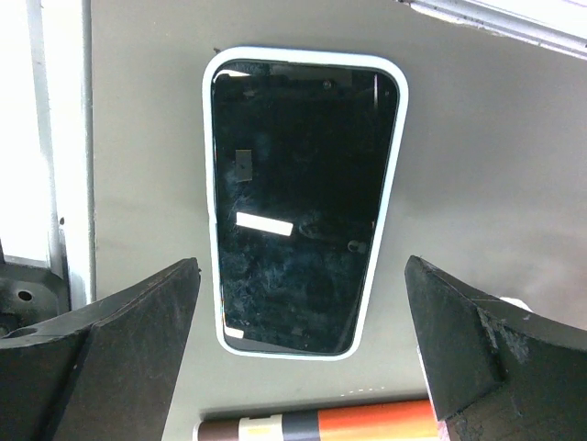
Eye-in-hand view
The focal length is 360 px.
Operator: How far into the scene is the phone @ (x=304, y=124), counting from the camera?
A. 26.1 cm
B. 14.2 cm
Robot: B
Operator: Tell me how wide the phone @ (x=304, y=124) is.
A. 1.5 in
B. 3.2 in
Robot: B
